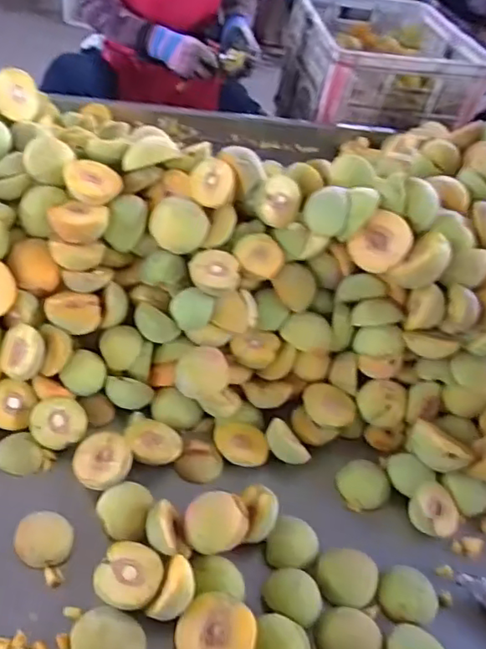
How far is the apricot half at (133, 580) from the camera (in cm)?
51.7
